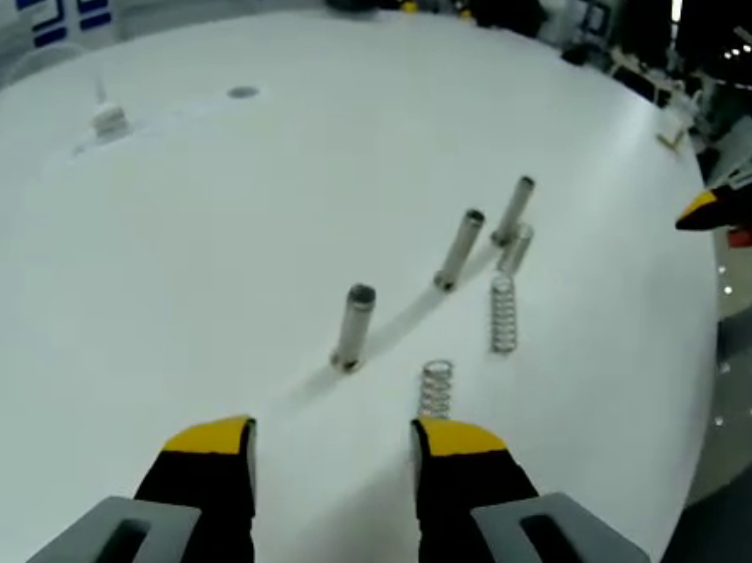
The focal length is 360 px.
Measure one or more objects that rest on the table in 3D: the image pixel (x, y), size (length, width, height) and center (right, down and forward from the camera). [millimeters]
1. metal cylinder: [361, 300], [13, 9, 58], [-11, 25, 162] mm

